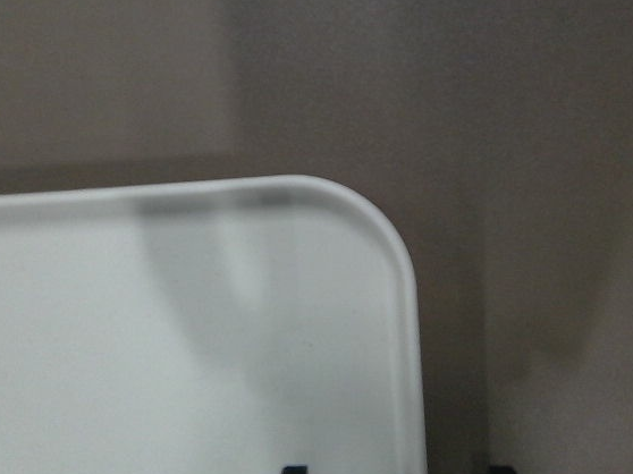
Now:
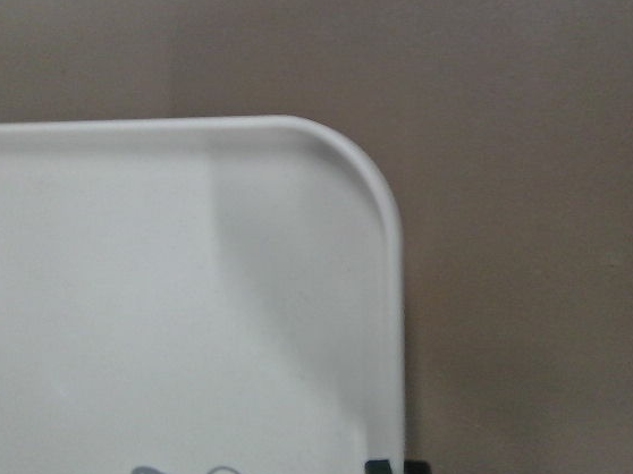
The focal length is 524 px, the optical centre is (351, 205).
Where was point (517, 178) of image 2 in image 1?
out of view
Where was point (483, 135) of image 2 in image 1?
out of view
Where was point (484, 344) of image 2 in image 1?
out of view
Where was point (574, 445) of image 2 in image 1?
out of view
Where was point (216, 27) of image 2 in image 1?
out of view
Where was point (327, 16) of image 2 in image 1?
out of view
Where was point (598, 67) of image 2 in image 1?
out of view
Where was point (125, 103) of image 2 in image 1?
out of view
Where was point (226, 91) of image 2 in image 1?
out of view
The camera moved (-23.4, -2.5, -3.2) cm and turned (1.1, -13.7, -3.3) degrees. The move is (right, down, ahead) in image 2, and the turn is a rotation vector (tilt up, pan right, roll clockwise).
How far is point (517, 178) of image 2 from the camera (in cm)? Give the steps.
In image 1: out of view, so can't triangulate
Depth ≈ 25.4 cm
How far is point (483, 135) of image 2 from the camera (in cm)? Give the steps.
In image 1: out of view, so can't triangulate
Depth ≈ 25.7 cm
